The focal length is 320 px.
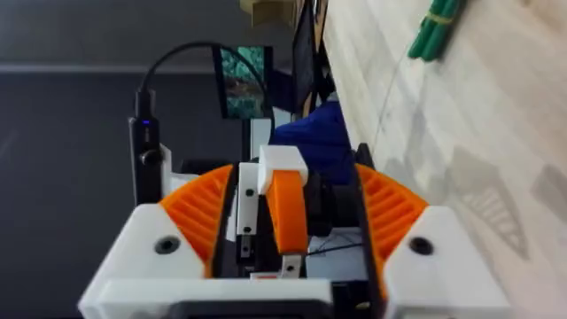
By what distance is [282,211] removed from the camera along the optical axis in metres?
0.215

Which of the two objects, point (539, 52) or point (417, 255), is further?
point (539, 52)

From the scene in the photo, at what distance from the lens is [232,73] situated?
6.900 feet

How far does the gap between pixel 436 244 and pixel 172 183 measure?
29.4cm

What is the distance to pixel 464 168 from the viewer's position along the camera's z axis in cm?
27.7

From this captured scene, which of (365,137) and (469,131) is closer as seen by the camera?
(469,131)

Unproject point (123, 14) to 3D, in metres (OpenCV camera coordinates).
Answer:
(-1.143, -0.982, 2.263)

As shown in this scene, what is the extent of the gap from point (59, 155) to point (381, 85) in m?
1.759

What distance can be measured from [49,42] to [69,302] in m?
1.921

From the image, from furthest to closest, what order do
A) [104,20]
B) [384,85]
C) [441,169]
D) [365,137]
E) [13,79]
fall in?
[104,20]
[13,79]
[365,137]
[384,85]
[441,169]

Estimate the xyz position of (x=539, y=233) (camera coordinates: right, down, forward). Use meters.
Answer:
(0.159, 0.050, 0.204)

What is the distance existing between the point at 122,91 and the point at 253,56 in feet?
2.779

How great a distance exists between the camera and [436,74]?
32.1 cm

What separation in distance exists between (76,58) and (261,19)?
1.379 meters

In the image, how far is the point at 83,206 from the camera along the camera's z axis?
1.477 metres

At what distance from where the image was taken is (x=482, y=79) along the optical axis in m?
0.256

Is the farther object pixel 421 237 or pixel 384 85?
pixel 384 85

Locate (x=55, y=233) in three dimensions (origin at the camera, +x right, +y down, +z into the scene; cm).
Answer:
(-99.3, 33.8, 138.7)

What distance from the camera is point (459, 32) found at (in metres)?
0.285

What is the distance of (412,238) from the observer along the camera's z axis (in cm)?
14.7

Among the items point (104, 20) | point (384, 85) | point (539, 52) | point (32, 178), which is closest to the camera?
point (539, 52)

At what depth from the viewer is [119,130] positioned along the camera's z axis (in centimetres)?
178.4

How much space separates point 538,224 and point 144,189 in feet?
1.141
